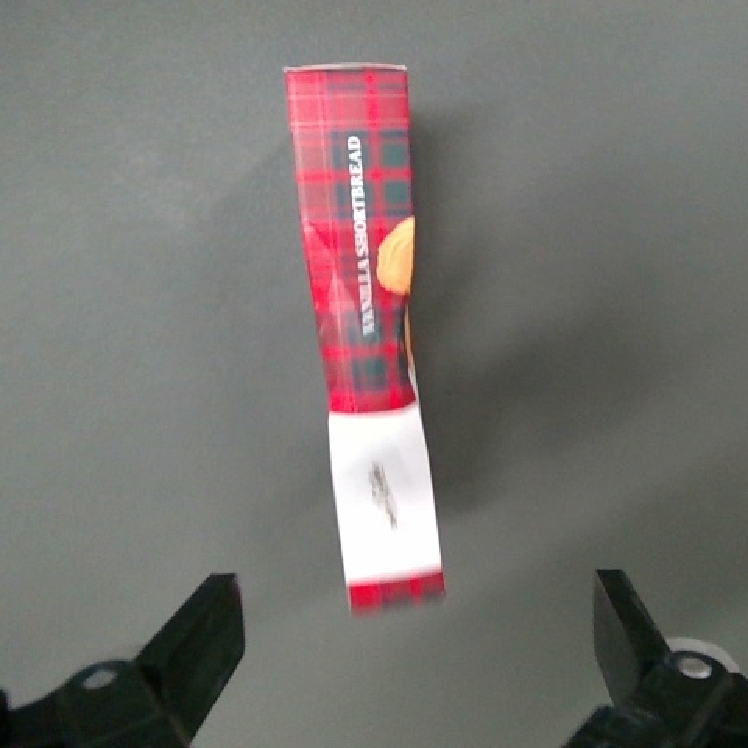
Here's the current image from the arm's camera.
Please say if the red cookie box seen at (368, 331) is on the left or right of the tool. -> left
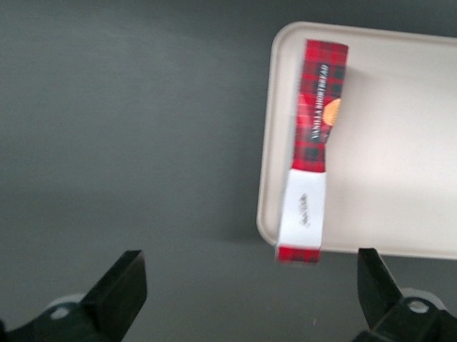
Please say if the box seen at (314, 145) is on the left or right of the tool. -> right
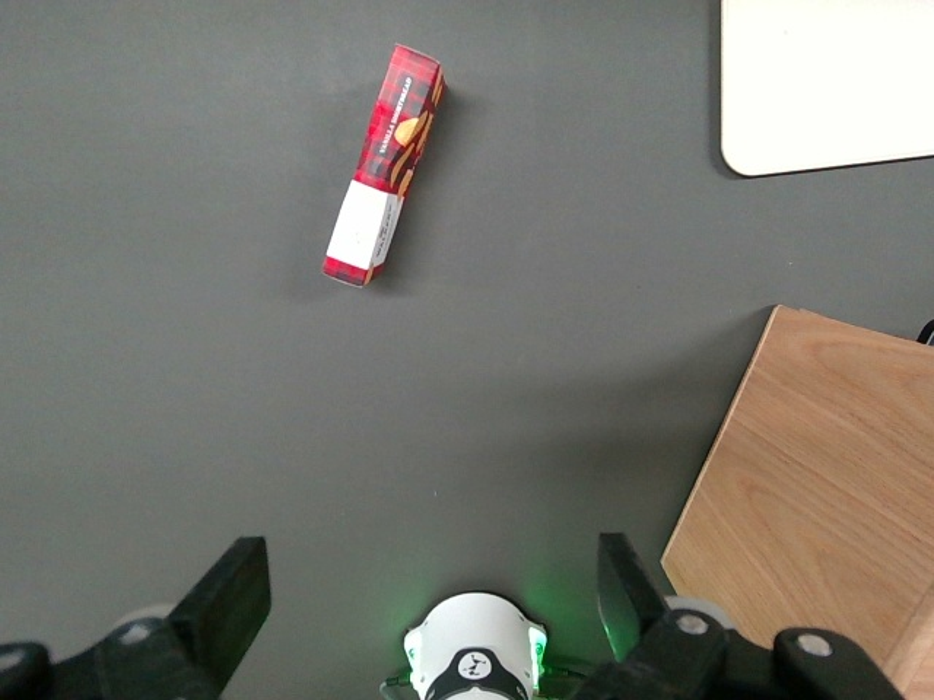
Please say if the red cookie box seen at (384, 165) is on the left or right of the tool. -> left
